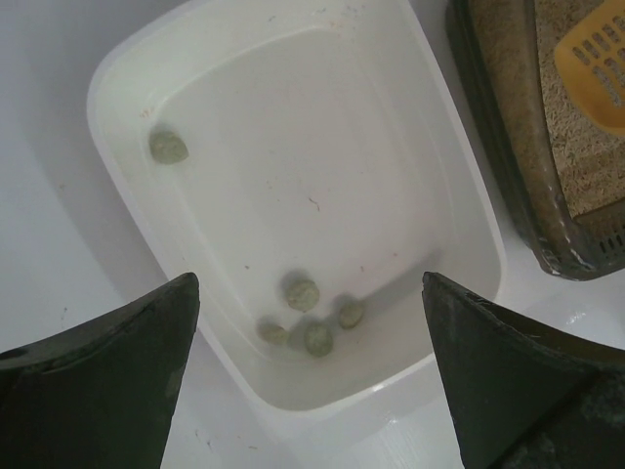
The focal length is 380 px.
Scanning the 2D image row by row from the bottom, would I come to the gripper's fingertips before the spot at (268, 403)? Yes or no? No.
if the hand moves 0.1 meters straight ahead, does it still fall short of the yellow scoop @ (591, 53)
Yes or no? yes
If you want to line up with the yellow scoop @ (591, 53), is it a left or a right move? Easy: right.
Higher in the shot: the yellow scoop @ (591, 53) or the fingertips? In the shot, the yellow scoop @ (591, 53) appears higher than the fingertips.
